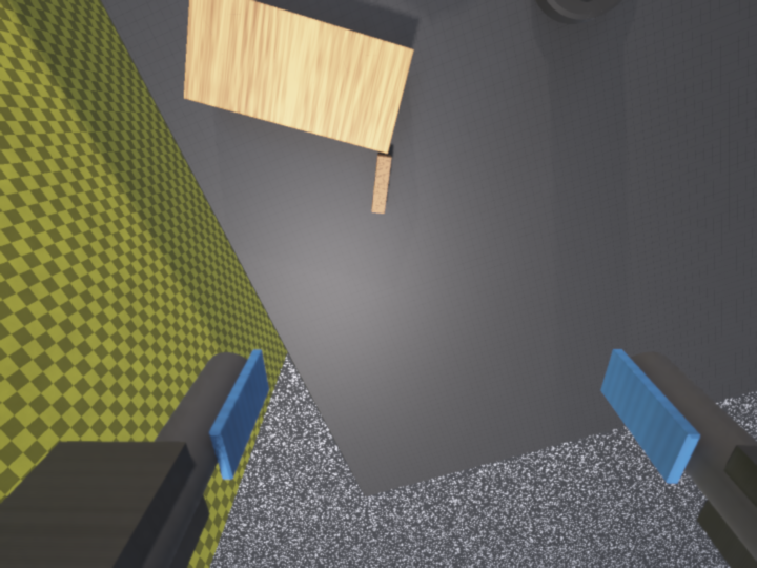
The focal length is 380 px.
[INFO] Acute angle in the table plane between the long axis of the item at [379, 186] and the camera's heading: 9°
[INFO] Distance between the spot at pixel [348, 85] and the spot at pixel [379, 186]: 9.6 cm
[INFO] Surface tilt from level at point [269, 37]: 0°
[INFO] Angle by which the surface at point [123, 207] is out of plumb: 0°
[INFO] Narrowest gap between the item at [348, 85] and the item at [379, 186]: 0.5 cm
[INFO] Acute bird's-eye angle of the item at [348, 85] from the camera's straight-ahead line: 73°
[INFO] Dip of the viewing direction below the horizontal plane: 67°
